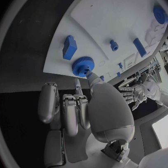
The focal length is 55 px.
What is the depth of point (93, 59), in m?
0.135
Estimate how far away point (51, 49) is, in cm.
6.9
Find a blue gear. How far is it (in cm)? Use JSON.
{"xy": [83, 65], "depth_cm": 12.5}
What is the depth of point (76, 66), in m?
0.121
